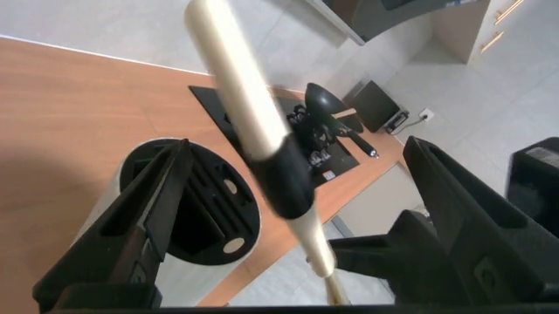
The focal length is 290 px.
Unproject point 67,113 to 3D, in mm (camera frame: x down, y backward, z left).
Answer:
(-78, -476, 358)

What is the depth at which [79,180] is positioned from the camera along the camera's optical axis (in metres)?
0.42

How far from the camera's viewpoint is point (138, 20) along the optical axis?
610 millimetres

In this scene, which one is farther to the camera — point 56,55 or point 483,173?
point 483,173

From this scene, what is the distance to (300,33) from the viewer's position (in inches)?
38.14

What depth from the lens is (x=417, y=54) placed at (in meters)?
1.94

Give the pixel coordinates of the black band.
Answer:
[283, 179]

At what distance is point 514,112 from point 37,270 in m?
2.29

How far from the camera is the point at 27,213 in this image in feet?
1.13

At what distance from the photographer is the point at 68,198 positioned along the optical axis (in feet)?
1.27

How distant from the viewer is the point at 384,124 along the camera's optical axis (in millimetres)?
1776

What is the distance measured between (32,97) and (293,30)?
2.430 feet

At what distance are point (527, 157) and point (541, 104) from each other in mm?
2133

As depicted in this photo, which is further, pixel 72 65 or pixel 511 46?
pixel 511 46

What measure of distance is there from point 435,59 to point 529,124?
69.2 cm

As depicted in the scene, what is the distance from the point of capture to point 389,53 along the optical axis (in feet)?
5.38

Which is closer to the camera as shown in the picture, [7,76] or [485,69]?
[7,76]

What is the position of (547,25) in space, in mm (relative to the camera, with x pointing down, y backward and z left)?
(-749, -1565, -1504)
